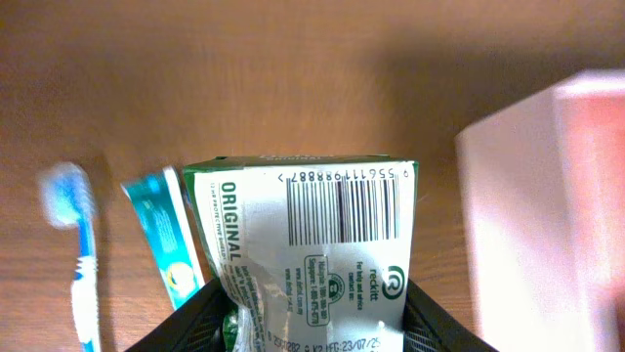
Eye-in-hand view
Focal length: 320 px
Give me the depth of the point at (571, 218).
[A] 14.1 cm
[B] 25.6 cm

A

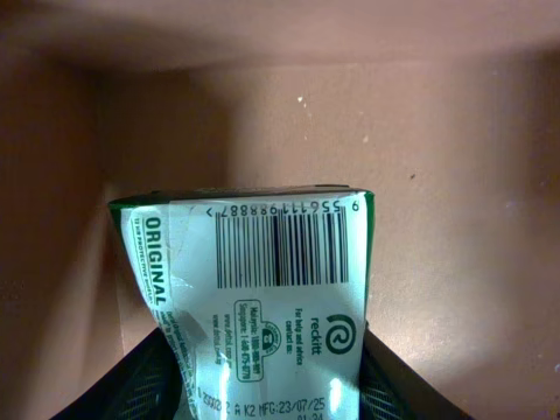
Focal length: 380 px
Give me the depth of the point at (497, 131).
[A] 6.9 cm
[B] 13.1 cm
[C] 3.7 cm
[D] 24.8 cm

B

